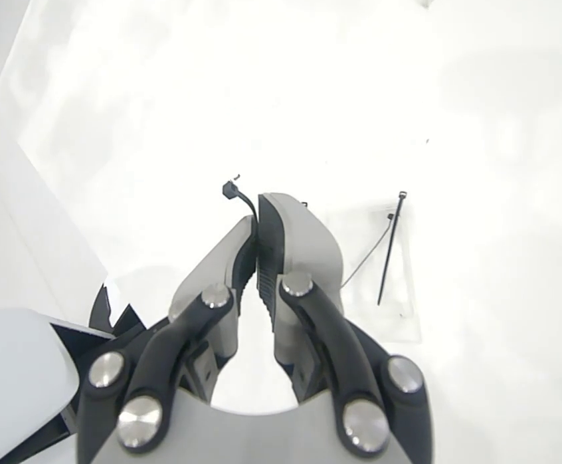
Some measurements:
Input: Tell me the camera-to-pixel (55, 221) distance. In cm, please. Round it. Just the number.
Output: 149
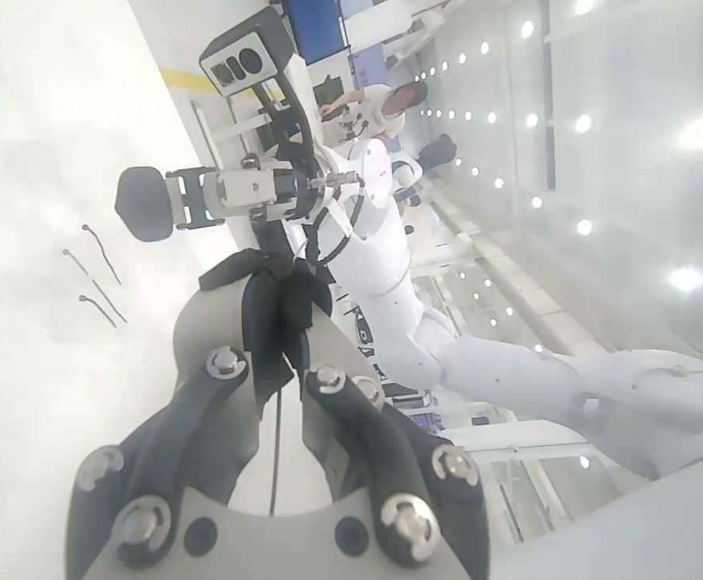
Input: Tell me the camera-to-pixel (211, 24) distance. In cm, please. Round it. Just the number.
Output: 258
